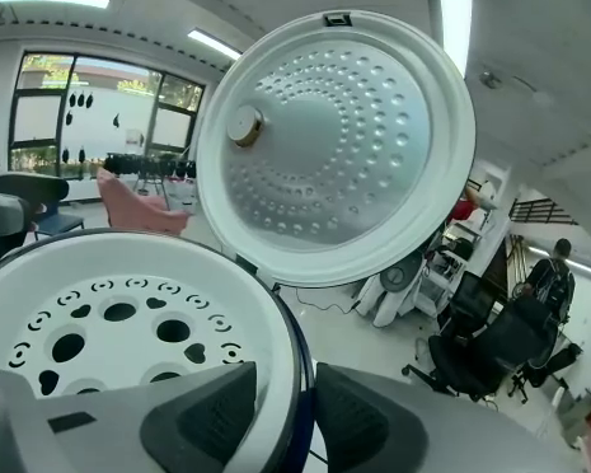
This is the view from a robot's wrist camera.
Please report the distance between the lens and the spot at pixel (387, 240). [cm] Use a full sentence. The range from the camera to the spot at pixel (387, 240) is 13.6 centimetres.
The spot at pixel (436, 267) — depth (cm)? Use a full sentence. From where the picture was taken, the spot at pixel (436, 267) is about 274.6 centimetres away.
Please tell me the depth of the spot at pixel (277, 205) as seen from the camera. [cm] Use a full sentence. In camera coordinates, the spot at pixel (277, 205) has a depth of 18.9 centimetres.
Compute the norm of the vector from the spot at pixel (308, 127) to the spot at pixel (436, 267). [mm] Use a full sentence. The spot at pixel (436, 267) lies at a distance from the spot at pixel (308, 127) of about 3510 millimetres.
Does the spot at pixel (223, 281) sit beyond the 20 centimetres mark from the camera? no
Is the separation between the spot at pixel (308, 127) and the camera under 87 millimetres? no
